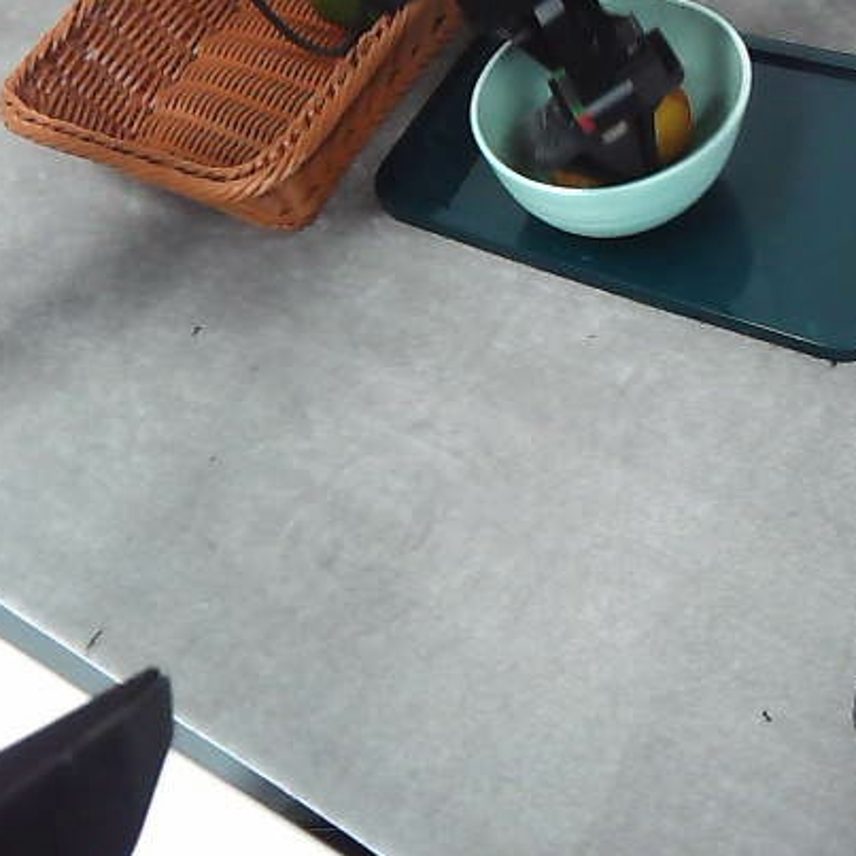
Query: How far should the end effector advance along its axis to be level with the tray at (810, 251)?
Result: 320 mm
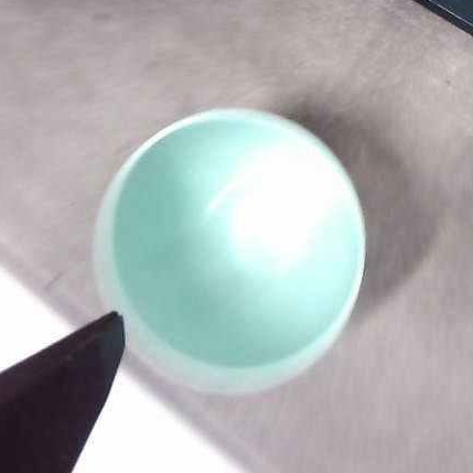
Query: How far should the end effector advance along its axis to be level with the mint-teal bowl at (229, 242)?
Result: 134 mm
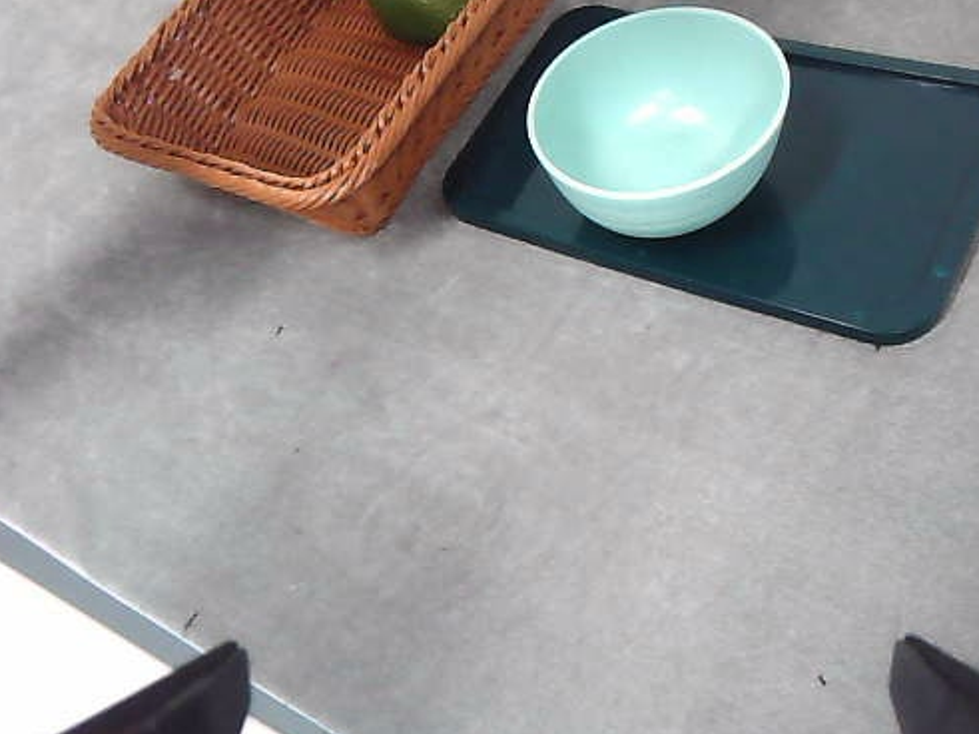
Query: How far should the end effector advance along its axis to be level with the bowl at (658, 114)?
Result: 391 mm
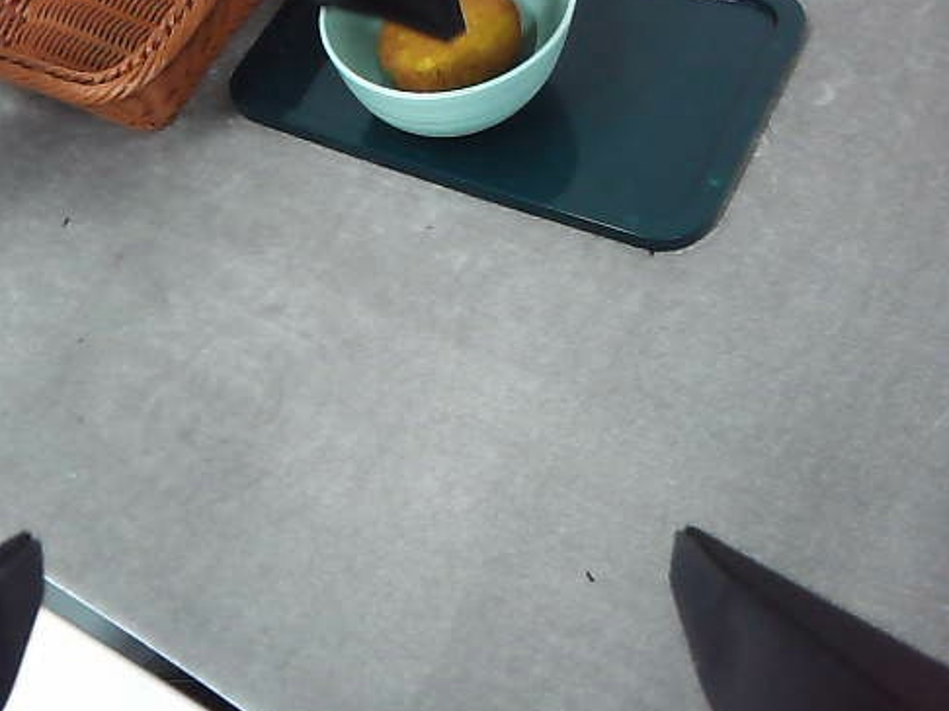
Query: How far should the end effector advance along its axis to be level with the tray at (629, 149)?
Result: 321 mm
